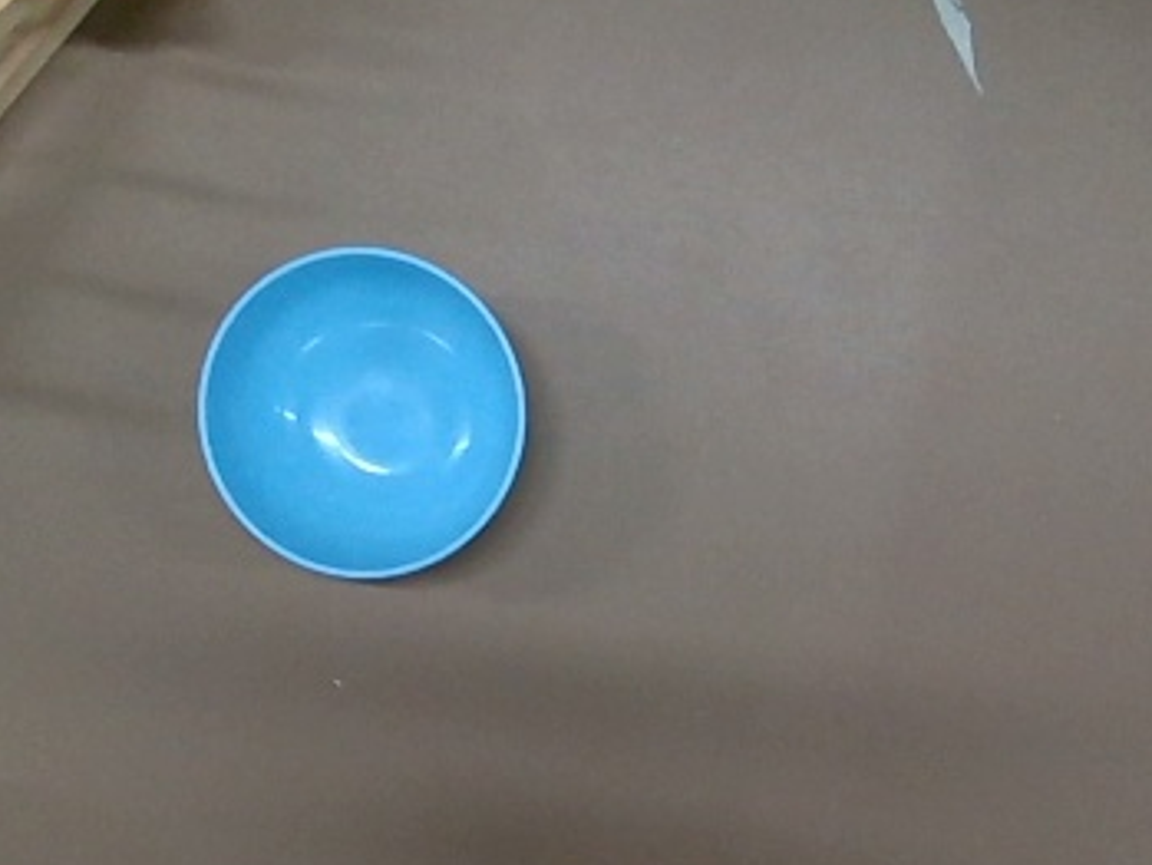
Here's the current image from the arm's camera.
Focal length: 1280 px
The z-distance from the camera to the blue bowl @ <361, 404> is 56 cm.
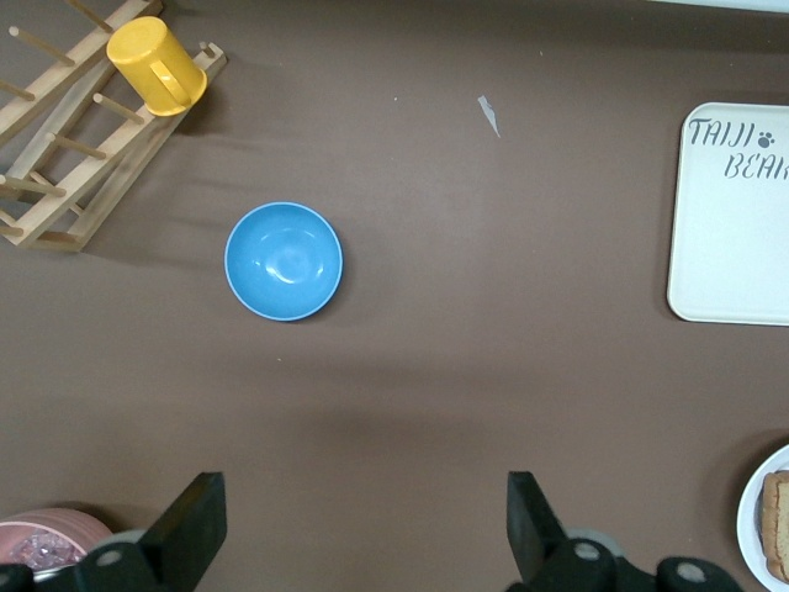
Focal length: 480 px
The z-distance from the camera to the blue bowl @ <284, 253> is 58 cm.
